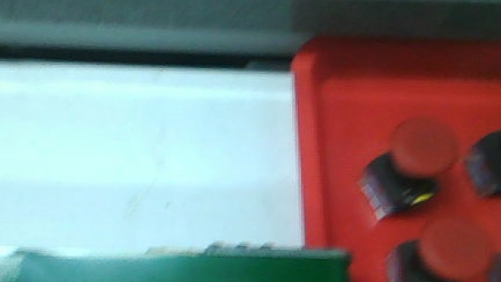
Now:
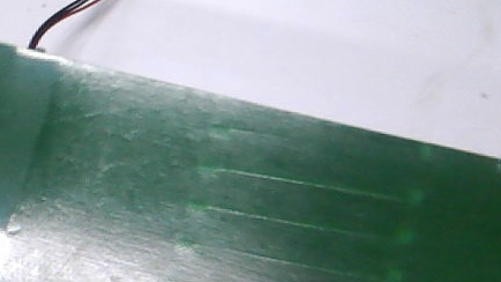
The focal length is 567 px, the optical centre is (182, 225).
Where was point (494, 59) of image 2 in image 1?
[171, 178]
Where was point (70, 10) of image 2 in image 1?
out of view
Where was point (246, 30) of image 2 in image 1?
[0, 189]
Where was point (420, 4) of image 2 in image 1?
[117, 150]
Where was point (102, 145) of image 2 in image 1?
out of view
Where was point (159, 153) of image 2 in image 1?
out of view
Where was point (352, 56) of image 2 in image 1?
[77, 193]
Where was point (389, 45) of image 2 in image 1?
[101, 181]
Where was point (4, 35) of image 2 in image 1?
out of view
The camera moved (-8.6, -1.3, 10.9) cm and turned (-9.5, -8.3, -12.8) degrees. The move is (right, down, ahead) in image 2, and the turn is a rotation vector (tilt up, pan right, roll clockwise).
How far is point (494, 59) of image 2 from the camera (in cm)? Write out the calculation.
In image 1: (171, 178)
Lens distortion: small
Corrected for the turn = (171, 178) rotated by (9.5, 8.3, 12.8) degrees = (276, 89)
Parallax in x = 276 - 494 = -218 px
Pixels from centre = 276 - 182 = 94 px
Depth = (focal length * move right - pixels from centre * move ahead) / parallax = (567 * (-8.6) - 94 * 10.9) / (-218) = (-4876.2 - 1024.6) / (-218) = -5900.8 / (-218) = 27.1 cm
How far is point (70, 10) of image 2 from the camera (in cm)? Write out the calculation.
In image 1: out of view, so can't triangulate
Depth ~ 29.0 cm
